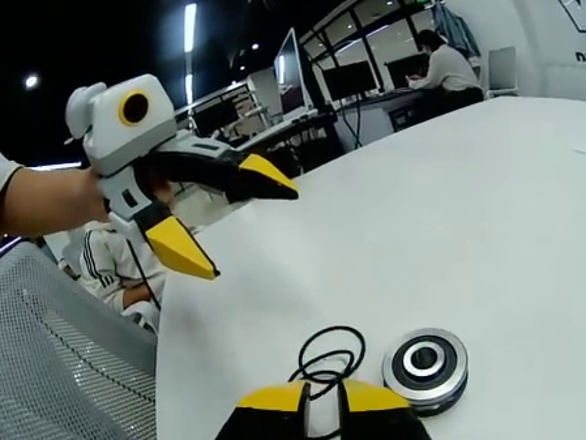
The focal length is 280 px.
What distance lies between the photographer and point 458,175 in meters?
0.305

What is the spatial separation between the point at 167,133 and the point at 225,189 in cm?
7.6

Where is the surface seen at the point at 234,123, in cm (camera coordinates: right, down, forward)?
(-74.7, -122.7, 330.8)

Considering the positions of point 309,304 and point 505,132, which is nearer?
point 309,304

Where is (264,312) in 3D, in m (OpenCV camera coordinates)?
(-0.025, 0.077, 0.222)

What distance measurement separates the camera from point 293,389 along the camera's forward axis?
0.088 m

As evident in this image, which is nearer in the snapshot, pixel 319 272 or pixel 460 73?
pixel 319 272

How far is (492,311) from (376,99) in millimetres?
2259

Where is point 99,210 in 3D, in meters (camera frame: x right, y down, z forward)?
(-0.187, -0.015, 0.221)

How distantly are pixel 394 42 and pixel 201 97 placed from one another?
3.355 m

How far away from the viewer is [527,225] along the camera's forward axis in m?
0.170

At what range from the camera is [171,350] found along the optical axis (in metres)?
0.223

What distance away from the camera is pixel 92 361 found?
177 millimetres

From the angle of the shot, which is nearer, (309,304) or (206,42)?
(309,304)

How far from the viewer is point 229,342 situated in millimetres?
203

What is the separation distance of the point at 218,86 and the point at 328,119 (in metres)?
4.600

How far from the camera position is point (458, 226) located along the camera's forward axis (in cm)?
21.4

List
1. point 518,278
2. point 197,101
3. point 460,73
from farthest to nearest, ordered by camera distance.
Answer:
point 197,101, point 460,73, point 518,278

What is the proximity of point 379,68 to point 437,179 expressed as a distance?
3.818 metres

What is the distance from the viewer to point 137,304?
0.843 metres

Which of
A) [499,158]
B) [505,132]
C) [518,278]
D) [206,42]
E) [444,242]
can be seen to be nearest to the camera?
[518,278]

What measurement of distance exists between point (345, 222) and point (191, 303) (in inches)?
7.81

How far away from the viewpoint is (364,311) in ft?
0.578
